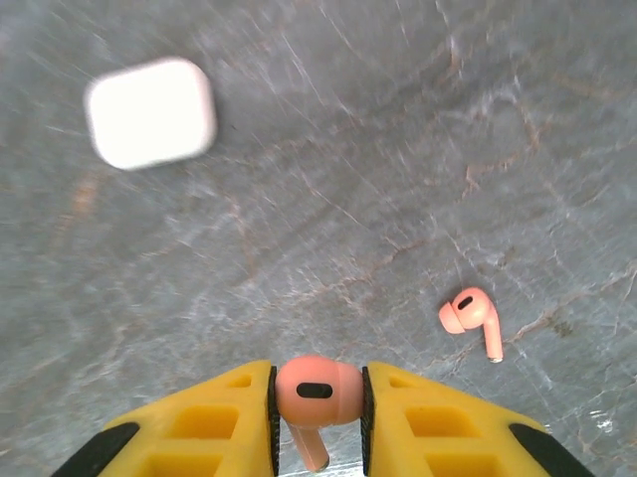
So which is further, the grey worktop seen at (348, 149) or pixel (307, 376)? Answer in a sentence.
Between the grey worktop seen at (348, 149) and pixel (307, 376), the more distant from the lens is the grey worktop seen at (348, 149).
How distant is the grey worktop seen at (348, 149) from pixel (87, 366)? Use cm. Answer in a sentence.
The segment joining pixel (87, 366) and the grey worktop seen at (348, 149) has a length of 17.5 cm.
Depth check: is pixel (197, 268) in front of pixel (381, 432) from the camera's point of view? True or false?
False.
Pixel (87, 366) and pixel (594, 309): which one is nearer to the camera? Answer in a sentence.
Comparing pixel (87, 366) and pixel (594, 309), the smaller distance from the camera belongs to pixel (594, 309).
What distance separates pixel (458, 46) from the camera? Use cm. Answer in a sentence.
Relative to the camera, pixel (458, 46) sits at a depth of 17.1 cm.
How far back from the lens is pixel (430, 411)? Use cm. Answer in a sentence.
Pixel (430, 411) has a depth from the camera of 7.0 cm.
